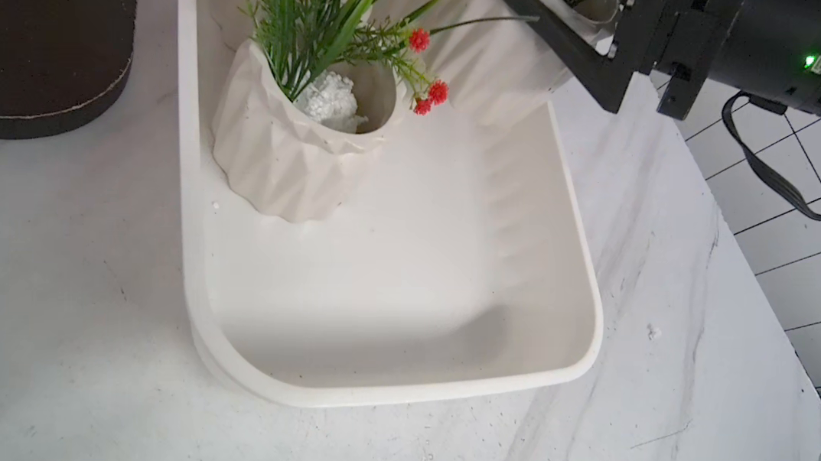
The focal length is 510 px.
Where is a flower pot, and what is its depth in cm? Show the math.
Pixel: (291, 163)
Edge pixels: (213, 119), (379, 151)
Size in pixels = √((379 - 213)² + (151 - 119)²) = 169 px
Actual size ≈ 9.3 cm
Distance = focal length · actual size / size in pixels = 510 · 9.3 / 169 = 28.1 cm
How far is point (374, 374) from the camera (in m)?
0.305
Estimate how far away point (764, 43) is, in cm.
21.9
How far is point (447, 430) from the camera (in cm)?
32.4
